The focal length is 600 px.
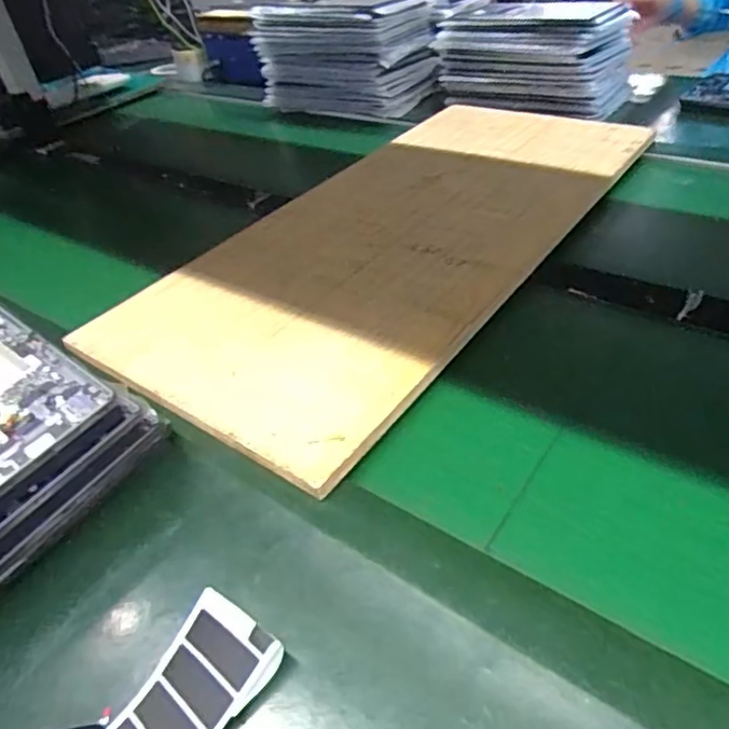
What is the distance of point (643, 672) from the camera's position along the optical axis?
31.9 cm

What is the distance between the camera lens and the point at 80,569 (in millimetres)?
448

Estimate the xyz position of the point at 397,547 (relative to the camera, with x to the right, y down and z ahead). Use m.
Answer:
(0.022, 0.117, 0.401)

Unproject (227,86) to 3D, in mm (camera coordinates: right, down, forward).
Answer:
(-303, -616, 1315)

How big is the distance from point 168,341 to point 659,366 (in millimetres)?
458

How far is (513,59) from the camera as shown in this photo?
34.89 inches

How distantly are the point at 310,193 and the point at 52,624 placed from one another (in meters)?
0.558

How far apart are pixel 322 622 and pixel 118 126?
1.200 metres

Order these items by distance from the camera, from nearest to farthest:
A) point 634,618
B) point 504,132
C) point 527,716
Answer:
point 527,716
point 634,618
point 504,132

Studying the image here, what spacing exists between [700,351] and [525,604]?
0.978 ft

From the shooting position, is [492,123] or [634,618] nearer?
[634,618]

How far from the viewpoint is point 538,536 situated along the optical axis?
1.314 feet

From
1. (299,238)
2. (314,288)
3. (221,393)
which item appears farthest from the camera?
(299,238)

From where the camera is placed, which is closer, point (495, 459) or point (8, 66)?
point (495, 459)

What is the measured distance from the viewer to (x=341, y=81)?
3.348 feet

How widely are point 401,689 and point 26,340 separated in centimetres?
38.9

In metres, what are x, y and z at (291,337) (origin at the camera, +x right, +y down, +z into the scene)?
(-0.067, -0.027, 0.567)

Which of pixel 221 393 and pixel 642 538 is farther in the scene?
pixel 221 393

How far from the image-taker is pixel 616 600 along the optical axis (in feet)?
1.186

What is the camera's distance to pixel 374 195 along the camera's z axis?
764 mm

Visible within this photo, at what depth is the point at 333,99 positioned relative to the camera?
1055 mm

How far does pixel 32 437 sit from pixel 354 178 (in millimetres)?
534

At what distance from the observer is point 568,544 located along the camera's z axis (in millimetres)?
394
